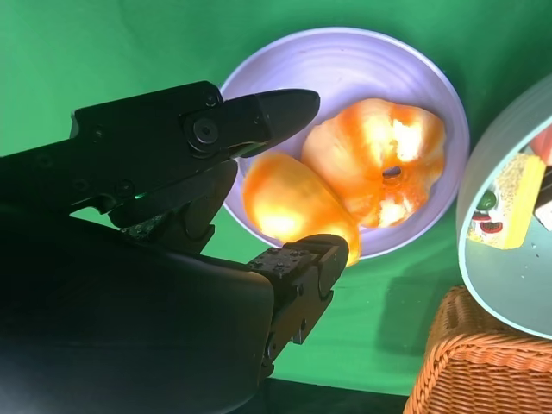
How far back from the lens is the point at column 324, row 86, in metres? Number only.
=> 0.231
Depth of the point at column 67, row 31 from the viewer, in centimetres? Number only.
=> 24.1
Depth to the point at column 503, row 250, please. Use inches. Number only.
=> 10.0
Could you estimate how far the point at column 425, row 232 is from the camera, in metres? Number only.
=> 0.290
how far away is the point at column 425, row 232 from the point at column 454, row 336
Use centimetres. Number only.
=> 8.6
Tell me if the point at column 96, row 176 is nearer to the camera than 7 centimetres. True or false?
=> False.
